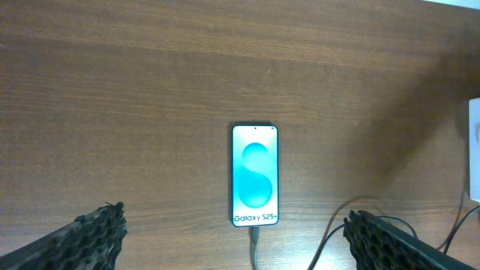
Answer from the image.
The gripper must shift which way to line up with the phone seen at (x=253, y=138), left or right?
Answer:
right
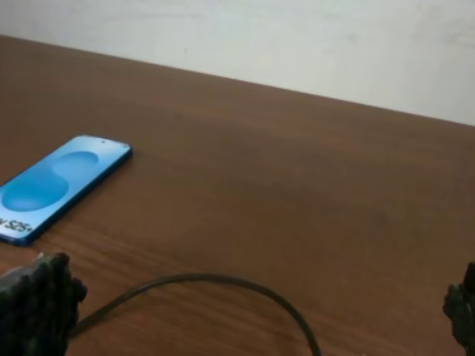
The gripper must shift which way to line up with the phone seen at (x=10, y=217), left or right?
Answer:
left
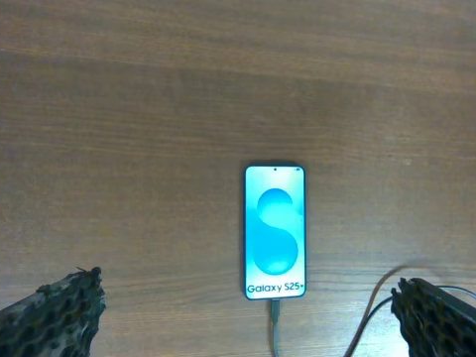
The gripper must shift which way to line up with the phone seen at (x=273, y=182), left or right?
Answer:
right
